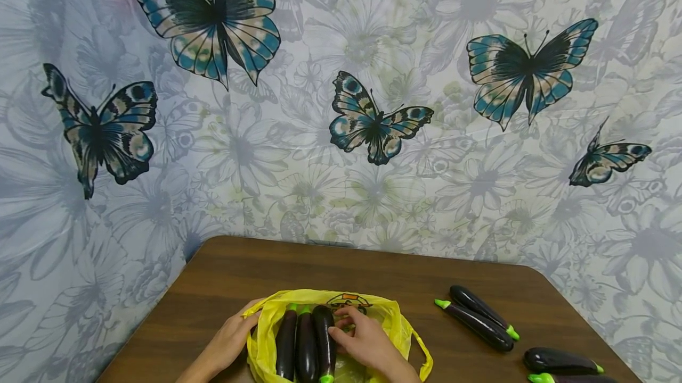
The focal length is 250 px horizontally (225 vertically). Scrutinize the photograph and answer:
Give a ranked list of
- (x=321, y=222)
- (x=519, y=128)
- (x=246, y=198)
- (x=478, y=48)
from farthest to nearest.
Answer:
(x=321, y=222), (x=246, y=198), (x=519, y=128), (x=478, y=48)

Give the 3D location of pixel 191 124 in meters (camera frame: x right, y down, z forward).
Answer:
(-0.329, -0.162, 0.538)

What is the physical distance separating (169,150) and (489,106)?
26.43 inches

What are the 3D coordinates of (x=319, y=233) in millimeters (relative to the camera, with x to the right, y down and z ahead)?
(-67, 141, 741)

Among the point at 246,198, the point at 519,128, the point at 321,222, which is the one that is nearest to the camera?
the point at 519,128

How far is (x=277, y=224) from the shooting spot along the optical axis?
0.696 m

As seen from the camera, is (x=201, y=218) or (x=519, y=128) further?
(x=201, y=218)

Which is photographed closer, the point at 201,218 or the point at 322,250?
the point at 201,218

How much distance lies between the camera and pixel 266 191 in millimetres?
629

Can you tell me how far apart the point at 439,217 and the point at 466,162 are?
0.185 meters

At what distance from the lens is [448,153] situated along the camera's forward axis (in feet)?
1.912

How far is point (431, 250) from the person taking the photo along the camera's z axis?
0.738 meters

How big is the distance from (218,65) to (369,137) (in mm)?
349

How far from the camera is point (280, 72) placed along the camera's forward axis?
47.9cm

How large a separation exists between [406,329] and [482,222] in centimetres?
39.9

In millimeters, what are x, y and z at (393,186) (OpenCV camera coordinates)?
(133, -14, 641)

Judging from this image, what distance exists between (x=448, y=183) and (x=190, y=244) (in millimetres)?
689

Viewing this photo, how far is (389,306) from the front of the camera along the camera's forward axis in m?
0.517

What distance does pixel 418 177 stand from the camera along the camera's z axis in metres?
0.628

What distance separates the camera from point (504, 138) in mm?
560

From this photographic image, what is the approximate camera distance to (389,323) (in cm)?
51.2

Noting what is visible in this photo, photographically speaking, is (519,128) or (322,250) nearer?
(519,128)

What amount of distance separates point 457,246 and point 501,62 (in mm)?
529
